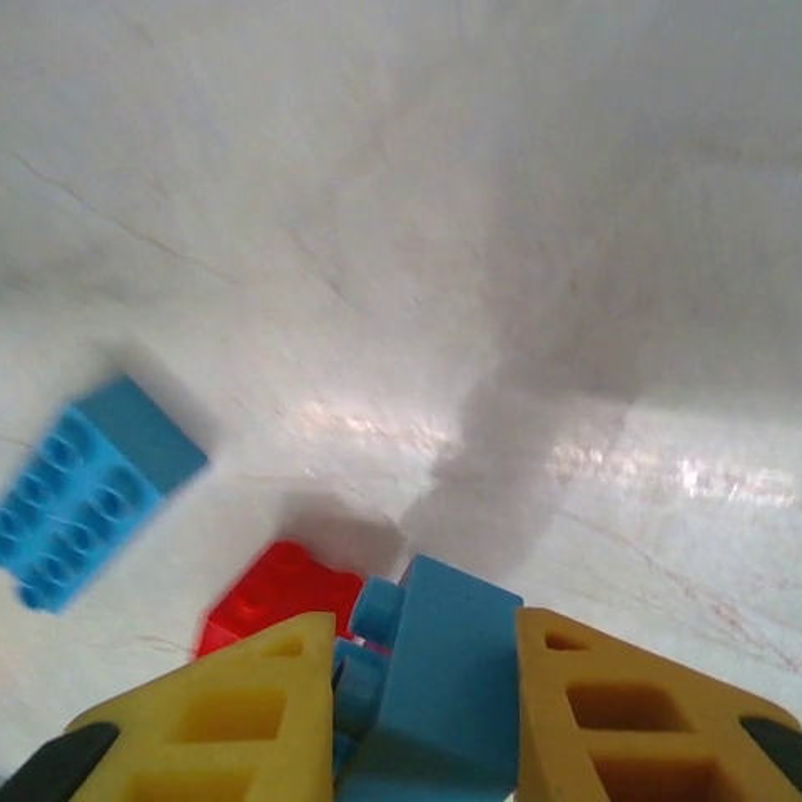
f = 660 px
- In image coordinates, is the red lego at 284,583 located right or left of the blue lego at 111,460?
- Right
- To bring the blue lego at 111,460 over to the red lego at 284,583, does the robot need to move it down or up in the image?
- Down
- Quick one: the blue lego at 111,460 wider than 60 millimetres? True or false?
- False
